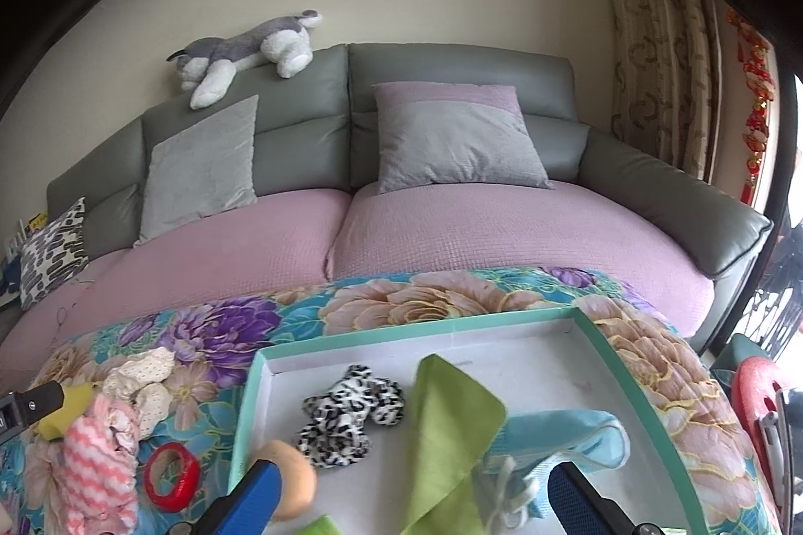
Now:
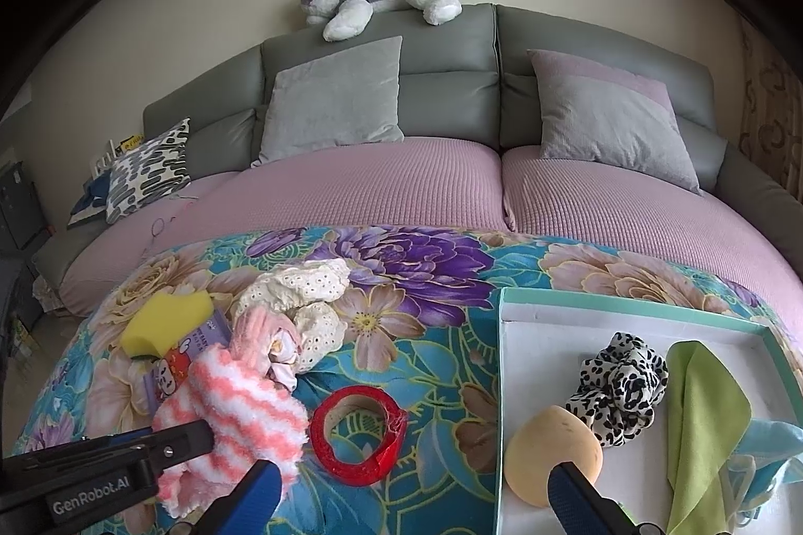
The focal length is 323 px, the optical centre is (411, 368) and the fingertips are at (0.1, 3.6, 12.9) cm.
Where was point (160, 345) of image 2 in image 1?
[62, 429]
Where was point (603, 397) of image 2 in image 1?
[312, 427]
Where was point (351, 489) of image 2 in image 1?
[170, 514]
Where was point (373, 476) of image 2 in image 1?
[180, 504]
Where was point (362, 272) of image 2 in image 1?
[188, 351]
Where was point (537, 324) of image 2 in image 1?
[298, 371]
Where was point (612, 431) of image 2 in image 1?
[324, 454]
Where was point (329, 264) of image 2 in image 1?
[152, 354]
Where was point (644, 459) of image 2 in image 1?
[381, 473]
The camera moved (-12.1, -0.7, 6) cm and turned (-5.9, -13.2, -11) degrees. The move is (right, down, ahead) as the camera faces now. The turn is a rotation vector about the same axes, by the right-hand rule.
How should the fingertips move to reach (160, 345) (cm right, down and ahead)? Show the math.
Match in image 1: (62, 429)
Lens distortion: too large to triangulate
Depth by eye ≈ 20.7 cm
Right of the camera ≈ -20.9 cm
Down from the camera ≈ -1.9 cm
Offset = (right, down, depth) − fingertips = (-20.9, -1.9, 20.7) − (0.1, 3.6, 12.9) = (-21.0, -5.5, 7.8) cm
Is that point where the fingertips would close? no
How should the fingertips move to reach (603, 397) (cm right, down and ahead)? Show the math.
Match in image 1: (312, 427)
Lens distortion: too large to triangulate
Depth by eye ≈ 14.5 cm
Right of the camera ≈ 9.9 cm
Down from the camera ≈ 1.5 cm
Offset = (right, down, depth) − fingertips = (9.9, 1.5, 14.5) − (0.1, 3.6, 12.9) = (9.8, -2.1, 1.6) cm
Is that point where the fingertips would close? no
